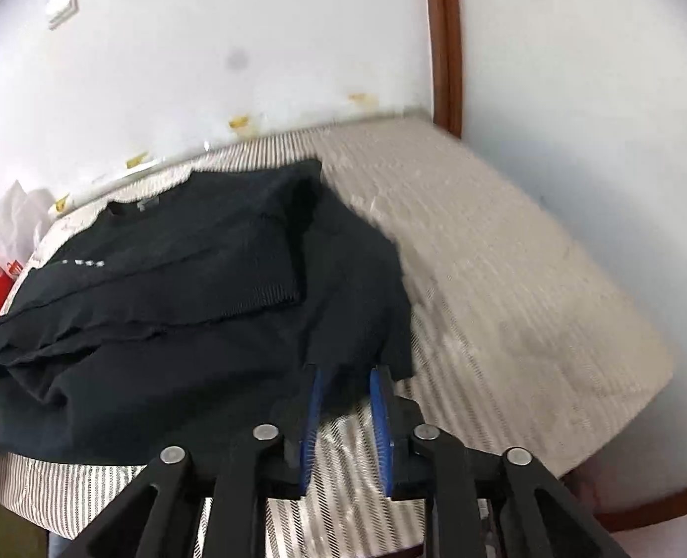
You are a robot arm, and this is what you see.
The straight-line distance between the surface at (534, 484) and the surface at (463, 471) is 0.019 metres.
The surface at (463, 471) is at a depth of 0.057 metres.
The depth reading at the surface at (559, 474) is 0.113 metres.
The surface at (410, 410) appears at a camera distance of 0.088 metres.
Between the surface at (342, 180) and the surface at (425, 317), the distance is 0.228 metres.
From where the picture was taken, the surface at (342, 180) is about 0.369 metres away.
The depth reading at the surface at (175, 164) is 0.528 metres.
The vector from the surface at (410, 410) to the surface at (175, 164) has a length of 0.634 metres.
